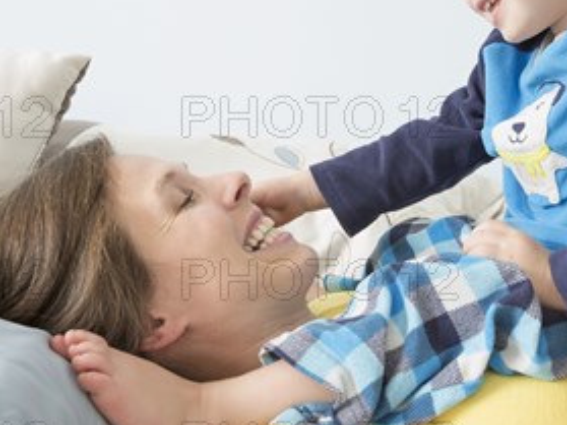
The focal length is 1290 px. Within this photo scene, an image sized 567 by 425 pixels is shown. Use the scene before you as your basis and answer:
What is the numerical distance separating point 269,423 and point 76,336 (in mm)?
198

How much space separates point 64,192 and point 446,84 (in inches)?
57.0

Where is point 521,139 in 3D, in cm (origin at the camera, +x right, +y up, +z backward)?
(24, 8, -131)

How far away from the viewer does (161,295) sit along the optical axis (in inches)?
52.9

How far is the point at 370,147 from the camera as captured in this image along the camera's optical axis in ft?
5.09

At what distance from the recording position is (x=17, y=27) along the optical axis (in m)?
2.85

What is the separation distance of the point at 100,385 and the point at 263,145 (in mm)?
1071

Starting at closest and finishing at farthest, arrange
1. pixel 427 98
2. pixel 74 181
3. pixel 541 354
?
pixel 541 354 < pixel 74 181 < pixel 427 98

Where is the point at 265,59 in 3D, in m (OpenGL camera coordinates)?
(-0.04, 0.32, -2.75)

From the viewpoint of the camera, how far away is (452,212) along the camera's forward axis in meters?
2.13

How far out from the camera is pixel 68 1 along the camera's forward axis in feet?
9.25

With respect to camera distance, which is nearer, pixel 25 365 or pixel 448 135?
pixel 25 365

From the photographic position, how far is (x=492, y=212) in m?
2.18

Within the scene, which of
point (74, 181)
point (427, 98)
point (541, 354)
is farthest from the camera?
point (427, 98)

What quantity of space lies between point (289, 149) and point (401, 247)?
2.56 ft

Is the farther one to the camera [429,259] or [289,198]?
[289,198]

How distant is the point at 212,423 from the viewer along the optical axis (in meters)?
1.24

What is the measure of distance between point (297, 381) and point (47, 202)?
34cm

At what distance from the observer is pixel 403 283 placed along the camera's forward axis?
3.99 ft

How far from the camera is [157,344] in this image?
135 centimetres

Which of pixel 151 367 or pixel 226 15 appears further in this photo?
pixel 226 15

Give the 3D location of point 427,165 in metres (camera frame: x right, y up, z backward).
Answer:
(0.17, 0.05, -1.51)

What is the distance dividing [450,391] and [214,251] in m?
0.30
